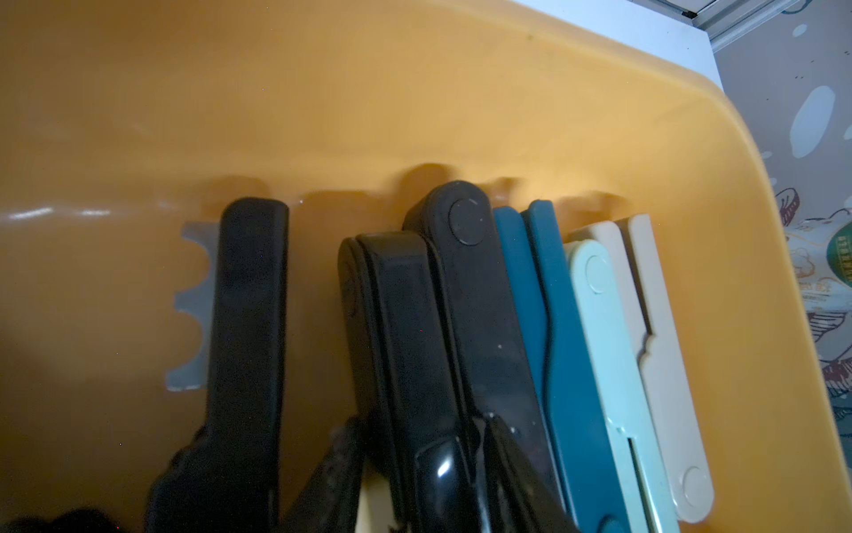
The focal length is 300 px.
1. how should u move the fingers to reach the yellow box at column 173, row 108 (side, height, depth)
Left: 5 cm, up: 9 cm, forward: 1 cm.
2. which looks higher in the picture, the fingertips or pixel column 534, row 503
The fingertips.
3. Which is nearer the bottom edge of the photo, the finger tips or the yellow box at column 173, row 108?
The finger tips.
